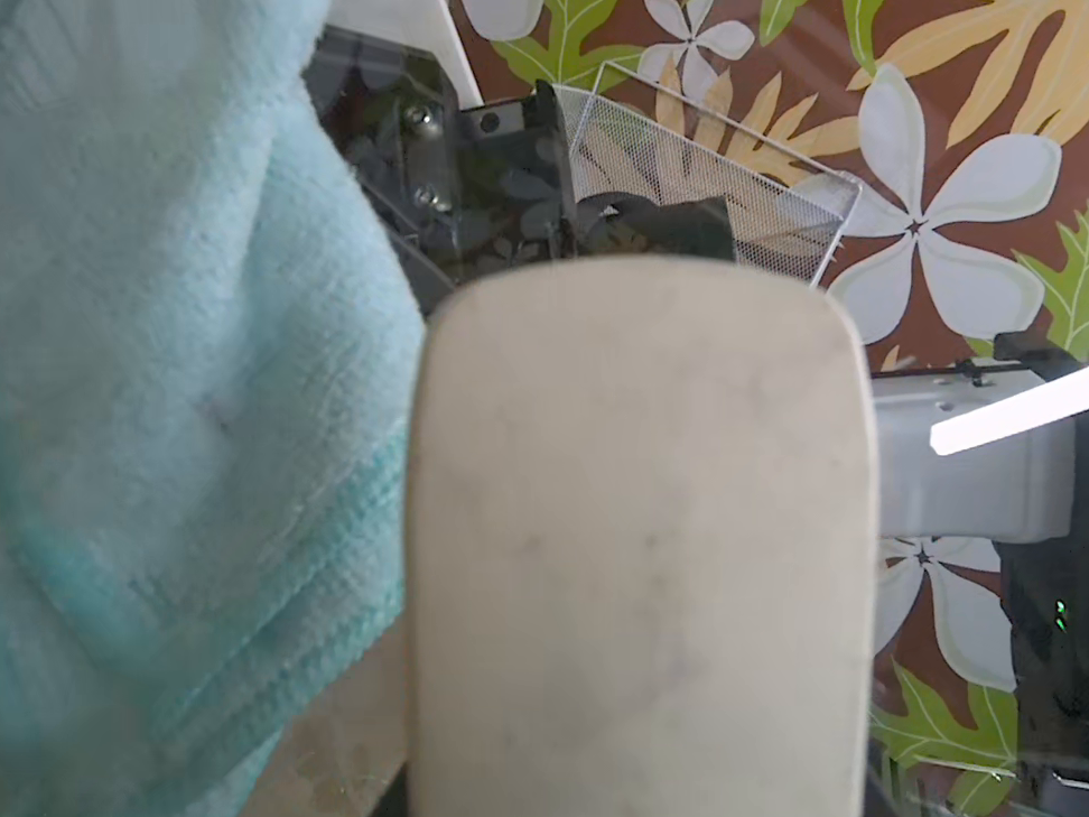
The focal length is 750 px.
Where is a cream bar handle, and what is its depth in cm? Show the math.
Pixel: (639, 596)
Edge pixels: (407, 632), (869, 632)
Size in the image = 869 - 407 = 462 px
Actual size: about 3.9 cm
Distance = focal length * actual size / size in the image = 750 * 3.9 / 462 = 6.3 cm
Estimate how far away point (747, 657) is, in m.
0.062
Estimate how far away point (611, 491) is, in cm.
6.1
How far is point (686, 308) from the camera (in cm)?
6.4
